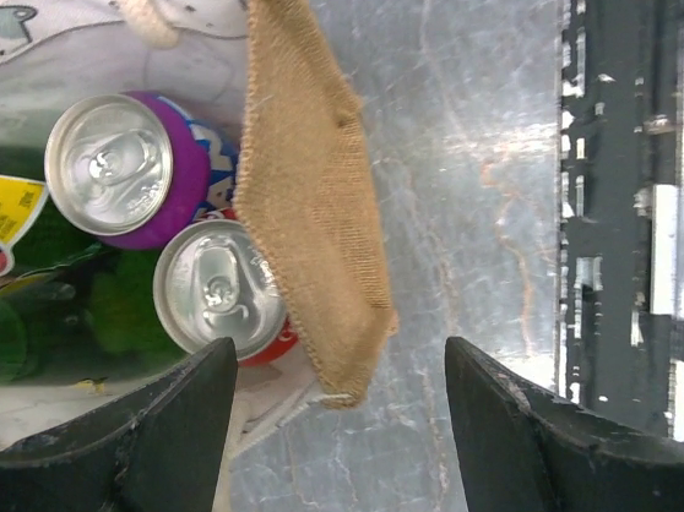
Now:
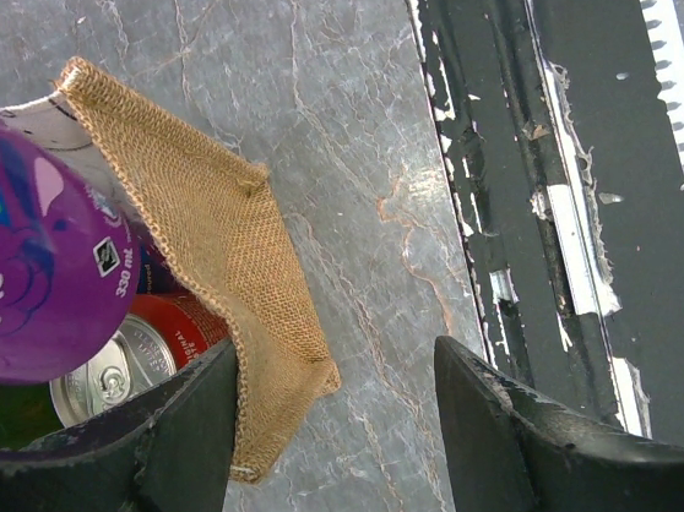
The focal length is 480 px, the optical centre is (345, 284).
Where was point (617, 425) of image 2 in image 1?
[662, 424]
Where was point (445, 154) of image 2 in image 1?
[563, 131]
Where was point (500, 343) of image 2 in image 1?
[572, 327]
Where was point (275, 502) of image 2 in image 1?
[320, 435]
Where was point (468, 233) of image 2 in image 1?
[568, 214]
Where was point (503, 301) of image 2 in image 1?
[584, 287]
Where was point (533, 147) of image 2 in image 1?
[653, 142]
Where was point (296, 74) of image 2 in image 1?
[426, 13]
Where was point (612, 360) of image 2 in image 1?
[675, 363]
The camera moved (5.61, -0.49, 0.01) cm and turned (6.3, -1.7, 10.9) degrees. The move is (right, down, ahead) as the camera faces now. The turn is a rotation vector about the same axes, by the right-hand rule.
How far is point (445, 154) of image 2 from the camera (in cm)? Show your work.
Match in image 1: (563, 131)
Lens distortion: small
Without the rotation = (563, 131) rotated by (-6.3, 1.7, -10.9) degrees = (545, 147)
Disparity in x = 545 − 445 = 100 px
Pixels from centre = 545 − 345 = 200 px
Depth = (focal length × move right − pixels from centre × move ahead) ÷ disparity = (480 × 5.61 − 200 × 0.01) ÷ 100 = (2692.8 − 2) ÷ 100 = 2690.8 ÷ 100 = 26.9 cm
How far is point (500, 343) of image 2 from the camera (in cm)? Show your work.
Match in image 1: (572, 327)
Lens distortion: small
Without the rotation = (572, 327) rotated by (-6.3, 1.7, -10.9) degrees = (602, 335)
Disparity in x = 602 − 500 = 102 px
Pixels from centre = 602 − 345 = 257 px
Depth = (focal length × move right − pixels from centre × move ahead) ÷ disparity = (480 × 5.61 − 257 × 0.01) ÷ 102 = (2692.8 − 2.57) ÷ 102 = 2690.23 ÷ 102 = 26.4 cm
